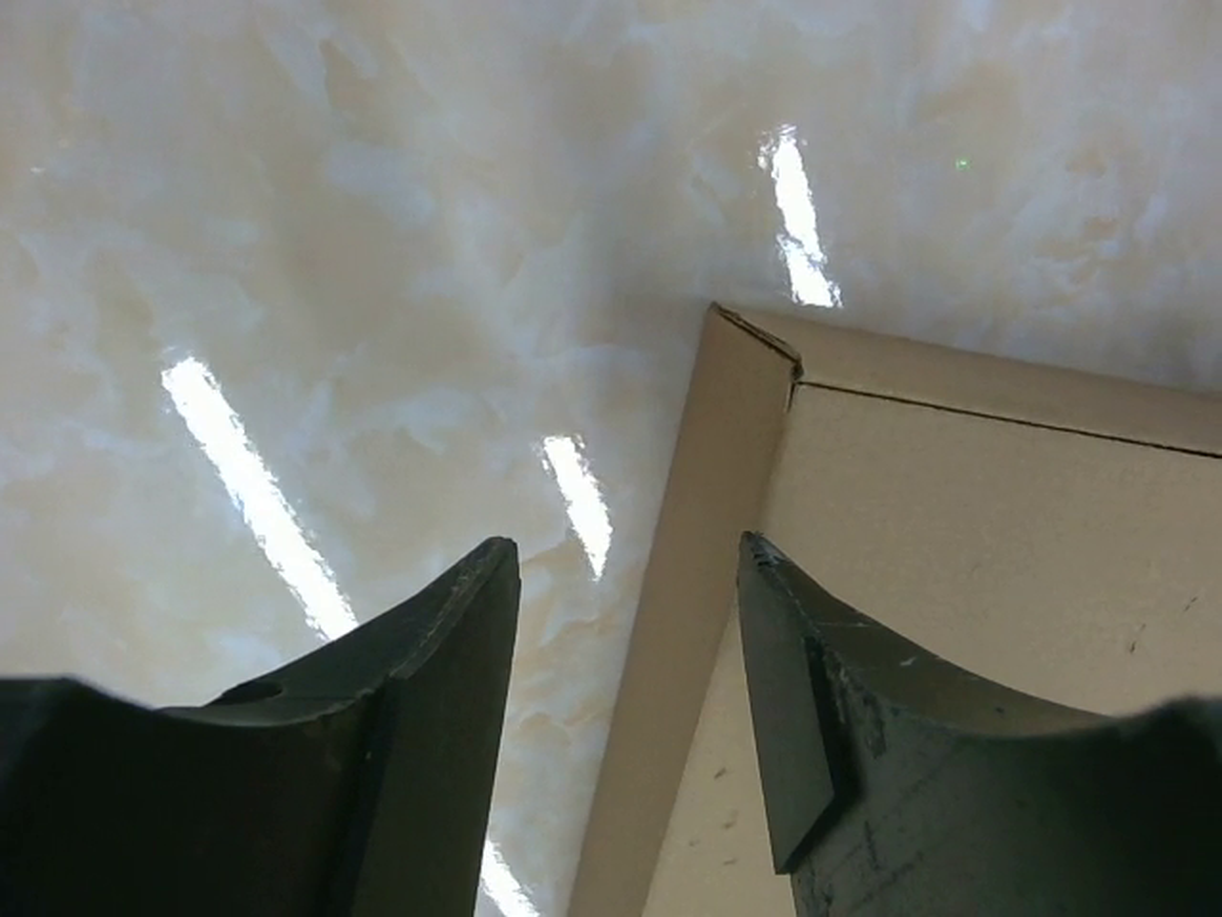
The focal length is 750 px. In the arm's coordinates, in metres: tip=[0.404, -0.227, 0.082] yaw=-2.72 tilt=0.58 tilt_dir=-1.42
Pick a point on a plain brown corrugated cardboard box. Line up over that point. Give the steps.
Plain brown corrugated cardboard box: pixel (1020, 514)
Going straight down, the gripper lands at: (588, 460)
Gap right in the picture ≈ 0.087 m
Gap up in the picture ≈ 0.003 m
Picture right, in the arm's axes = (cos(yaw), sin(yaw)) = (cos(-2.72), sin(-2.72)) = (-0.912, -0.409)
Picture up, in the arm's axes = (-sin(yaw), cos(yaw)) = (0.409, -0.912)
Move = gap right · picture right + gap up · picture up = 0.087 · (-0.912, -0.409) + 0.003 · (0.409, -0.912) = (-0.078, -0.038) m
Goal = tip + move = (0.404, -0.227) + (-0.078, -0.038) = (0.326, -0.265) m
Distance to move = √((-0.078)² + (-0.038)²) = 0.087 m
Lined up before moving (within 0.02 m)? 0.087 ≥ 0.02, so no
